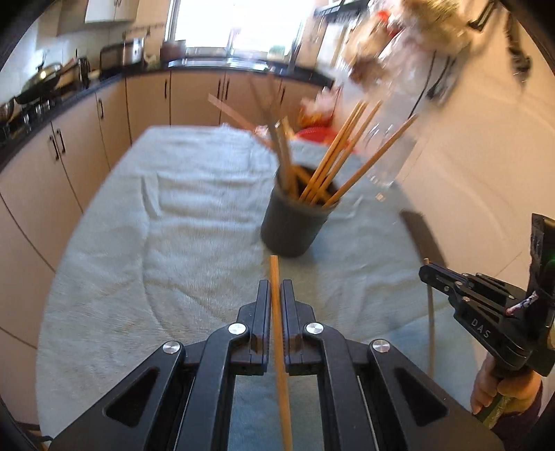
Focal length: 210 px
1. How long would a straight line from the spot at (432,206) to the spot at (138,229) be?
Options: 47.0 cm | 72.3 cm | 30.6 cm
72.3 cm
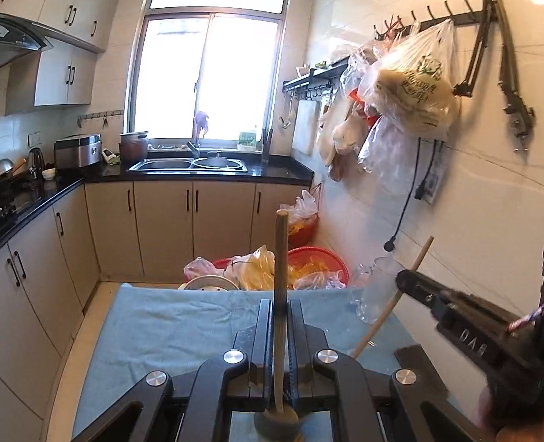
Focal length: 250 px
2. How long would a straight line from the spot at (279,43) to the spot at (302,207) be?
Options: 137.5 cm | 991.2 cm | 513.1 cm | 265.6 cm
137.5 cm
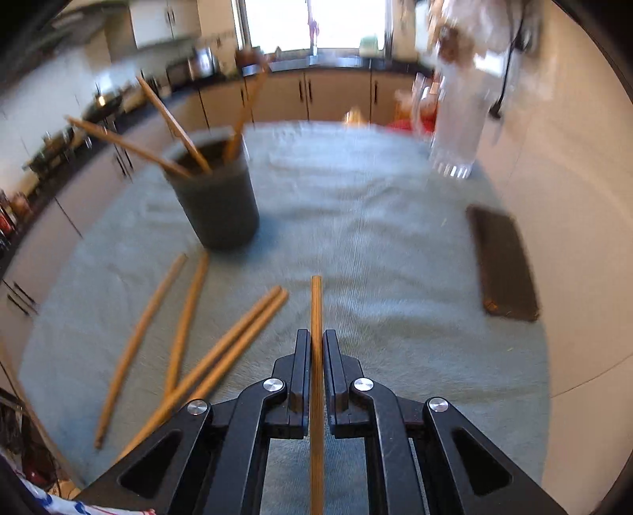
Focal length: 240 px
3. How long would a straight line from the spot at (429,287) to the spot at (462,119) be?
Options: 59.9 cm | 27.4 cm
27.4 cm
